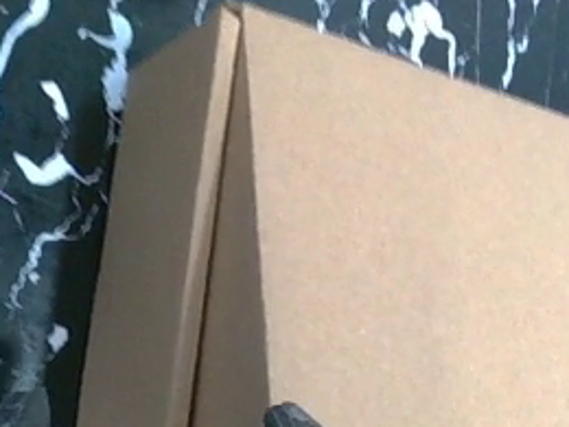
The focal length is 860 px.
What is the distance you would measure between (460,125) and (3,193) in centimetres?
12.5

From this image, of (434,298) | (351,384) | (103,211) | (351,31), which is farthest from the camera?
(351,31)

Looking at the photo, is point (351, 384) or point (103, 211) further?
point (103, 211)

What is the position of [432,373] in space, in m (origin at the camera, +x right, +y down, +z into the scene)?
(0.033, 0.037, 0.199)

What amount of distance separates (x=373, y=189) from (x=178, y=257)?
0.05 meters

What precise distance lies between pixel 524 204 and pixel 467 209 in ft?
0.07

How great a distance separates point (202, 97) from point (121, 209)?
0.05 m

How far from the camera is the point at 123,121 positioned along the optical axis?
0.25m

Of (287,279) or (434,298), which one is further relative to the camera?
(434,298)

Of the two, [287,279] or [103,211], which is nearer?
[287,279]

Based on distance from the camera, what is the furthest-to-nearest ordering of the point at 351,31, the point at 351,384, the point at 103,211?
1. the point at 351,31
2. the point at 103,211
3. the point at 351,384

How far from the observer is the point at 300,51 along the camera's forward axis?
8.40 inches

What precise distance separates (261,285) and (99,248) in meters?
0.08

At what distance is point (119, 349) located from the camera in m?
0.22

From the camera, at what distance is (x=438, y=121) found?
0.759 ft

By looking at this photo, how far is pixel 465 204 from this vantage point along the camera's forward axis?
0.23 meters

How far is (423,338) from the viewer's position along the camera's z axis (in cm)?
20.1

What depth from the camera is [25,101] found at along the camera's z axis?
9.39 inches

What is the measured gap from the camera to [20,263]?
0.23 m

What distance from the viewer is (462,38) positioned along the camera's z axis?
331 mm

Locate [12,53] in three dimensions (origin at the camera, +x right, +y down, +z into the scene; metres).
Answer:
(-0.077, -0.045, 0.238)

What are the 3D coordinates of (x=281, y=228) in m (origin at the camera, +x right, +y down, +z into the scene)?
(-0.001, 0.004, 0.190)
